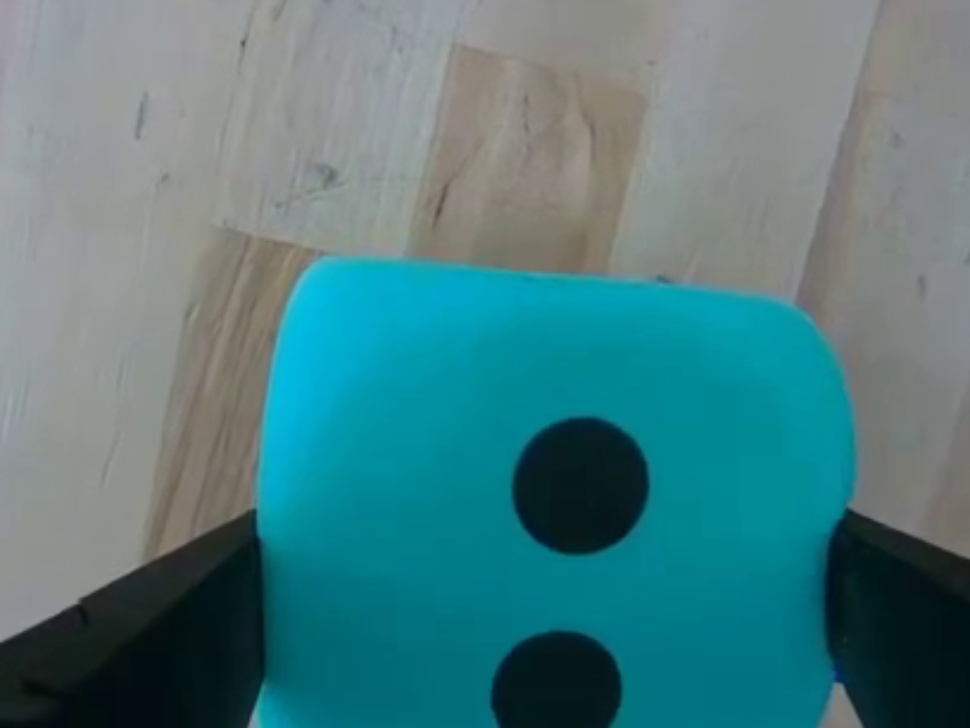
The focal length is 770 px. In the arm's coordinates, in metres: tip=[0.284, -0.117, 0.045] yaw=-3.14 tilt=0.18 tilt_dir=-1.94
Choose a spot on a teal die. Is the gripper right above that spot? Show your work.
Teal die: at (555, 486)
Going straight down, the gripper lands at: (551, 535)
Gap right in the image ≈ -0.002 m
Gap up in the image ≈ 0.011 m
Image right, in the arm's axes = (cos(yaw), sin(yaw)) = (cos(-3.14), sin(-3.14)) = (-1.000, -0.002)
Image up, in the arm's axes = (-sin(yaw), cos(yaw)) = (0.002, -1.000)
Move = gap right · image right + gap up · image up = -0.002 · (-1.000, -0.002) + 0.011 · (0.002, -1.000) = (0.002, -0.011) m
Target = tip + move = (0.284, -0.117) + (0.002, -0.011) = (0.286, -0.128) m
Distance to move = √(0.002² + (-0.011)²) = 0.011 m
Lined up (within 0.02 m)? 0.011 < 0.02, so yes
